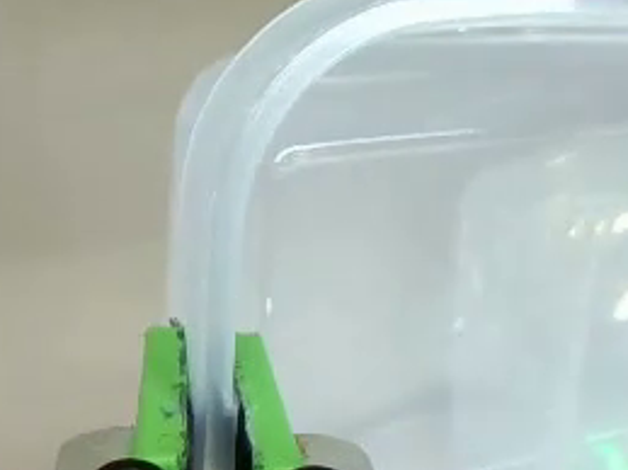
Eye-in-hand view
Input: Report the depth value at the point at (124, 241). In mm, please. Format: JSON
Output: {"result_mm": 336}
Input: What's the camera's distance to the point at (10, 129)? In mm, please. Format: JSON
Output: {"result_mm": 299}
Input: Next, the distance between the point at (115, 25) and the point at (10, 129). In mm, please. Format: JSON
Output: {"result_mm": 54}
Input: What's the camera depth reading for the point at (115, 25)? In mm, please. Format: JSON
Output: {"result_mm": 309}
